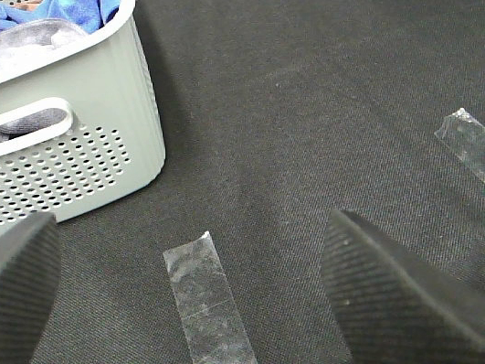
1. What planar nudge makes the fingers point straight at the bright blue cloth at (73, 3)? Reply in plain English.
Needs 12.6 centimetres to the left and 1.9 centimetres up to point at the bright blue cloth at (73, 3).
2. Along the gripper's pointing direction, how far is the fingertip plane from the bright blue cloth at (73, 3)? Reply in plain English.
42.4 centimetres along the approach axis.
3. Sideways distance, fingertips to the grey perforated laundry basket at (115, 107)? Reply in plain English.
Maybe 5.6 centimetres to the left.
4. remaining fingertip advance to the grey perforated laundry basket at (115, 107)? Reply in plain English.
23.3 centimetres in the pointing direction.
